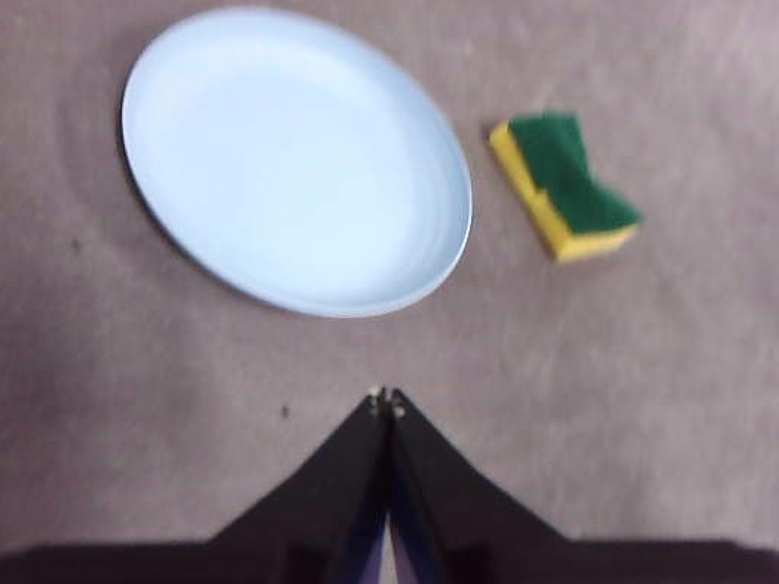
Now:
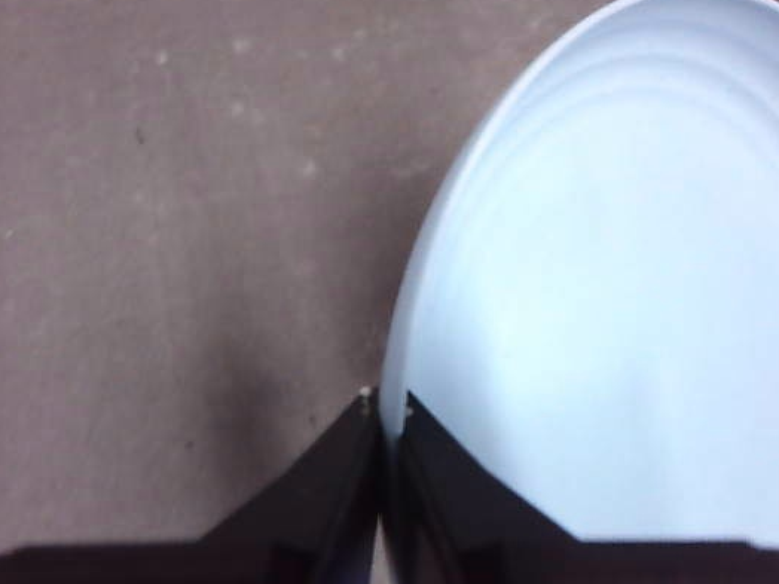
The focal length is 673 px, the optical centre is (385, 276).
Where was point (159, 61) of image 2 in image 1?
out of view
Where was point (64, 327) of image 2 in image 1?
out of view
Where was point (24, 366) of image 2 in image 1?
out of view
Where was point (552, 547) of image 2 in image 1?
on the gripper
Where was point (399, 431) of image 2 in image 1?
on the gripper
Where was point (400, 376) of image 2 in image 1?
moved
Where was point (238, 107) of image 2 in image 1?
out of view
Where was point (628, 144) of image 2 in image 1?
out of view
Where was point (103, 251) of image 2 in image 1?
out of view
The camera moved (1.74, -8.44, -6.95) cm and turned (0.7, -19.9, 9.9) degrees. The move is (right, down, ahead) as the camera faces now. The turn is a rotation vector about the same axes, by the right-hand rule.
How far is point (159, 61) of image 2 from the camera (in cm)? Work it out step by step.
Match in image 1: out of view, so can't triangulate
Depth by eye ~ 56.1 cm
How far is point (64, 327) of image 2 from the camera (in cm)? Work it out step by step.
Match in image 1: out of view, so can't triangulate
Depth by eye ~ 43.5 cm
